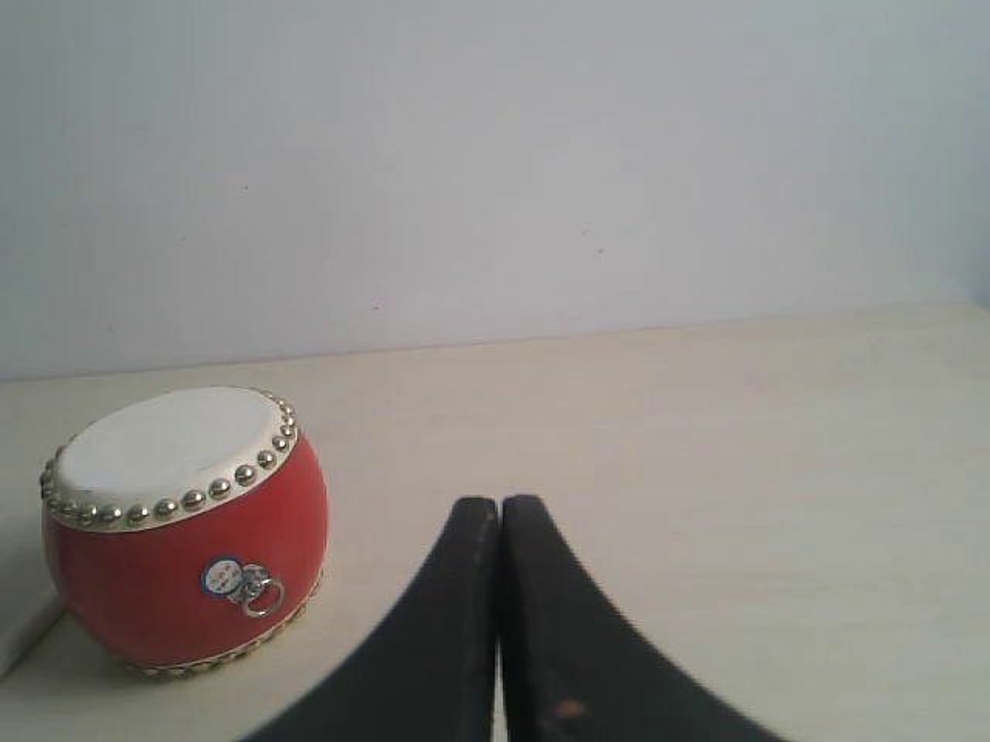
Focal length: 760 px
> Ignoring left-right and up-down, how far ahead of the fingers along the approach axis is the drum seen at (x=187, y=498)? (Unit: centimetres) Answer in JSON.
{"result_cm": 19.7}
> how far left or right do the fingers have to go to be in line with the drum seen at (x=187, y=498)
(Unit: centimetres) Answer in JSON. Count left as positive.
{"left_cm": 13.5}
